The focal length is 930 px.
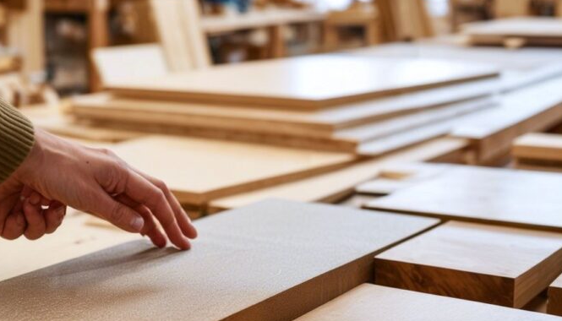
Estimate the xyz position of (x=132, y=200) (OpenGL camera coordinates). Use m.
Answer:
(-0.22, -0.06, -1.35)

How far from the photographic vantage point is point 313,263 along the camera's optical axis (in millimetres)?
1365

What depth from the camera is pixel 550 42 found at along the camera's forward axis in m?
4.88

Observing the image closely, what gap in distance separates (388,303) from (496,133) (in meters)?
1.36

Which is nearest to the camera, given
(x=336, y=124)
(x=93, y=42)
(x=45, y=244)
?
(x=45, y=244)

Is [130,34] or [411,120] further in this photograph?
[130,34]

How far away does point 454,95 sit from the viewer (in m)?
2.90

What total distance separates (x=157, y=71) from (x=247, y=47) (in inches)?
149

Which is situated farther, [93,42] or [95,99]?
[93,42]

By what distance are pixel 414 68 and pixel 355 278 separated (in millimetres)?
1980

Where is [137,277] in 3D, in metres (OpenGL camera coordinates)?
(-0.20, -0.16, -1.30)

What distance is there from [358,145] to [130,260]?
1.02 meters

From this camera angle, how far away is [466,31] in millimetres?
5017

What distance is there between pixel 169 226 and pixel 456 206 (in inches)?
25.2

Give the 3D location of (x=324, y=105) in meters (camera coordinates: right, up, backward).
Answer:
(0.11, 0.14, -2.45)

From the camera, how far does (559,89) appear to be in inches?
135

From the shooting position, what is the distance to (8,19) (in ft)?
17.1

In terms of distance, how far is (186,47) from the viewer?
15.7 ft

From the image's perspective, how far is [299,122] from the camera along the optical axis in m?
2.34

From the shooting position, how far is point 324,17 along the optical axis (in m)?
8.58

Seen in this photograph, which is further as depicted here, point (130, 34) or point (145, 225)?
point (130, 34)

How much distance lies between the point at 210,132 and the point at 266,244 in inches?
41.5

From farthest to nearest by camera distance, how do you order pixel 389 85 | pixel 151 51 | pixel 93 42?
1. pixel 93 42
2. pixel 151 51
3. pixel 389 85
